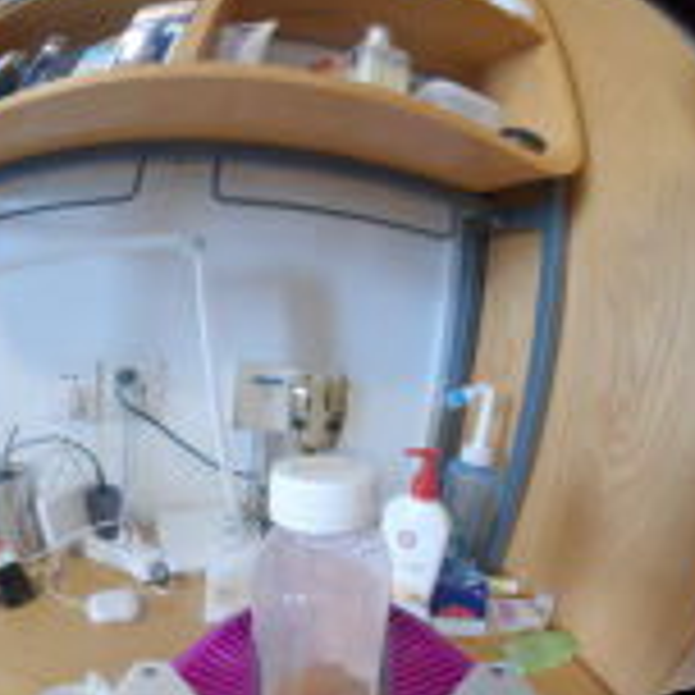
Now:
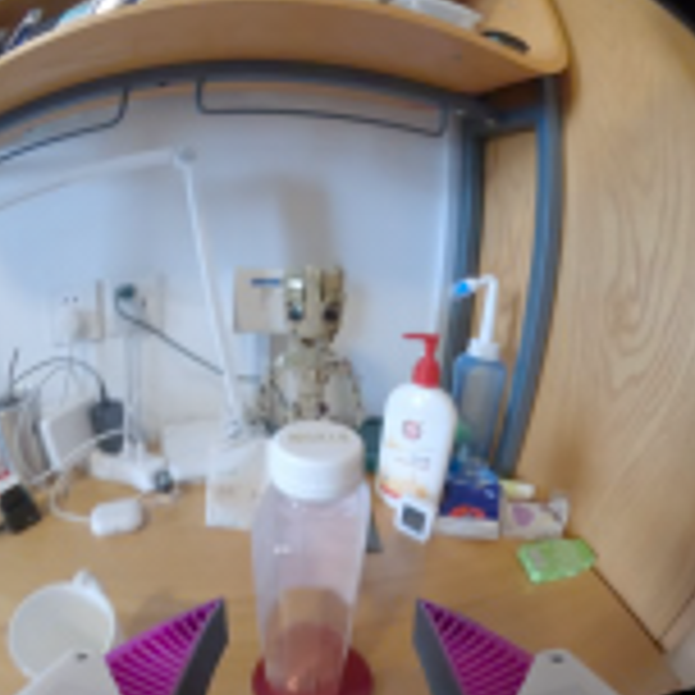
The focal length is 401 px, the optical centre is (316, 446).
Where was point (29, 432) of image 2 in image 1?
[25, 509]
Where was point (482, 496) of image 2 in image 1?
[470, 595]
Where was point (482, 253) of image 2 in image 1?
[477, 355]
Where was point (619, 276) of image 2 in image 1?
[612, 385]
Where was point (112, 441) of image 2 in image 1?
[108, 530]
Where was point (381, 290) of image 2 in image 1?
[377, 391]
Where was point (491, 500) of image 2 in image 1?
[479, 600]
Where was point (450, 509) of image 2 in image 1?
[440, 610]
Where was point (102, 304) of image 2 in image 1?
[102, 384]
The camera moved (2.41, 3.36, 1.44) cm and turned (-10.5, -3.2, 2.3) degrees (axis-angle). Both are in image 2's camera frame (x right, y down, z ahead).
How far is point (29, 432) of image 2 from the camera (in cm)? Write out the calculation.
In image 1: (25, 509)
Lens distortion: too large to triangulate
Estimated depth ≈ 39.0 cm
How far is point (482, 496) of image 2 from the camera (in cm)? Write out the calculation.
In image 1: (470, 595)
Lens distortion: too large to triangulate
Estimated depth ≈ 42.0 cm
